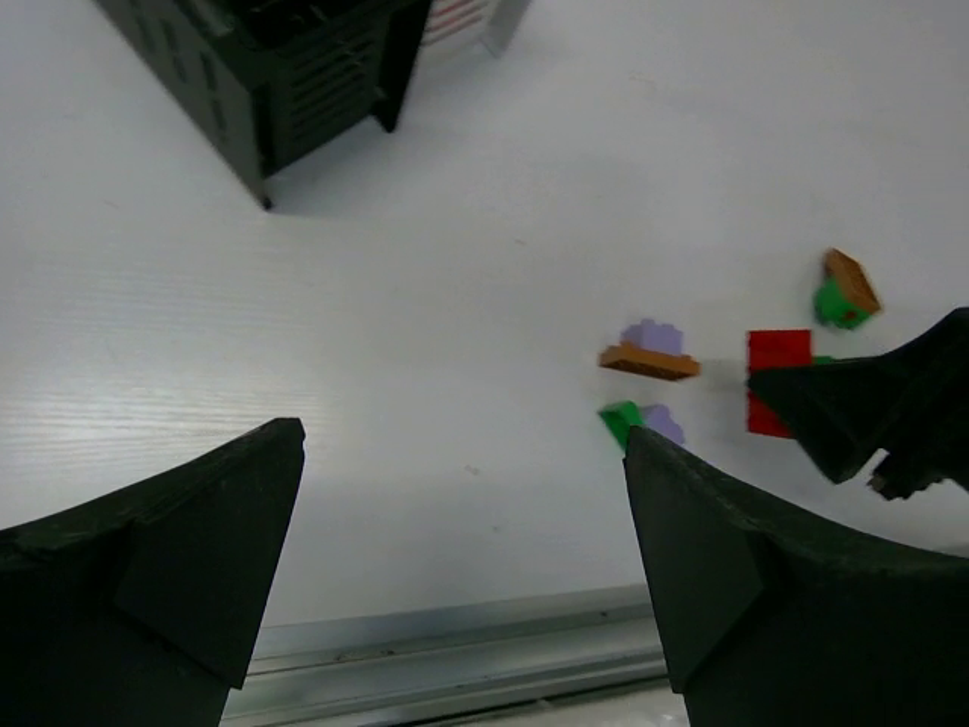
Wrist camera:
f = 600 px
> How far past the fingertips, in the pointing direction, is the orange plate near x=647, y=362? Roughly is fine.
18 centimetres
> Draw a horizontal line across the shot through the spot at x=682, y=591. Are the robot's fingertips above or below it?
above
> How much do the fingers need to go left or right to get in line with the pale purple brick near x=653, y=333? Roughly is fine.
right by 12 centimetres
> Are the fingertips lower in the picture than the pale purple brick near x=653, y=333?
yes
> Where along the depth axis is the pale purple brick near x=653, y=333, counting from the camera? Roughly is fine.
40 centimetres
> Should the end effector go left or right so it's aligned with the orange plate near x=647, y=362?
right
